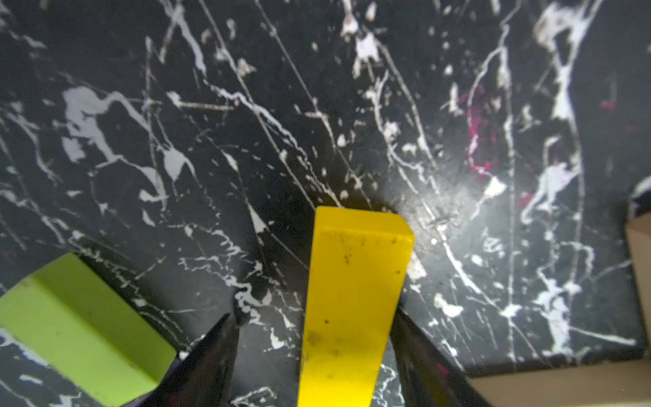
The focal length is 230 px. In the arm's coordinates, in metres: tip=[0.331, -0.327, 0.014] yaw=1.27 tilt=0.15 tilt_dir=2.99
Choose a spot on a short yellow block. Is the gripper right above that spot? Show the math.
Short yellow block: pixel (353, 300)
Where the gripper would land: (319, 328)
Error right in the image: about 0.012 m
Error up in the image: about 0.027 m
Image right, in the arm's axes = (cos(yaw), sin(yaw)) = (cos(1.27), sin(1.27)) = (0.296, 0.955)
Image up, in the arm's axes = (-sin(yaw), cos(yaw)) = (-0.955, 0.296)
Move = error right * image right + error up * image up = 0.012 * (0.296, 0.955) + 0.027 * (-0.955, 0.296) = (-0.022, 0.019) m
Target = tip + move = (0.331, -0.327) + (-0.022, 0.019) = (0.309, -0.308) m
Length of the move = sqrt((-0.022)^2 + 0.019^2) = 0.029 m
Lined up (within 0.02 m)? 0.029 >= 0.02, so no
